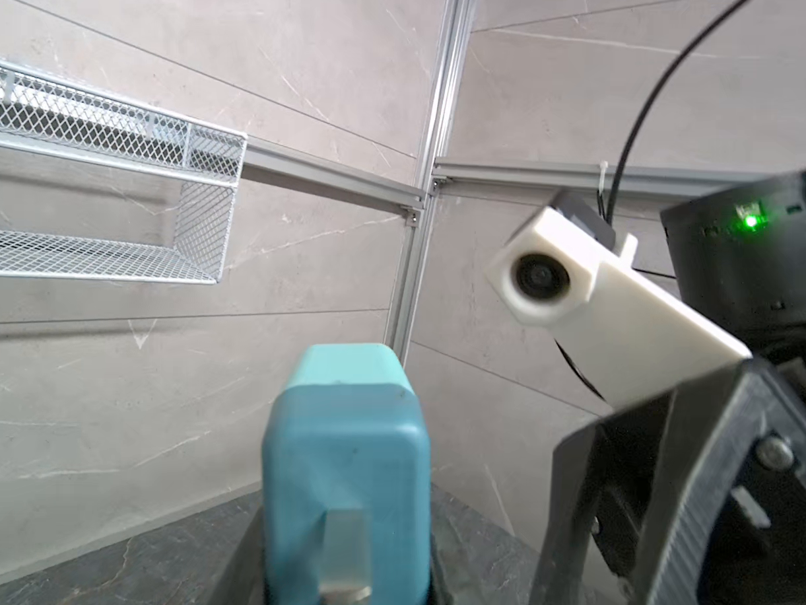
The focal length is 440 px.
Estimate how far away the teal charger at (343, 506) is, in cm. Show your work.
Actual size ≈ 2.7 cm
Opposite edges: (263, 509), (429, 504)
Apparent size = √((429 - 263)² + (509 - 504)²) = 166 px
Distance = focal length · actual size / apparent size = 440 · 2.7 / 166 = 7.2 cm
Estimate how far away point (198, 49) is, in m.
0.467
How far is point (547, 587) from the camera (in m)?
0.120
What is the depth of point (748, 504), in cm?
12.4
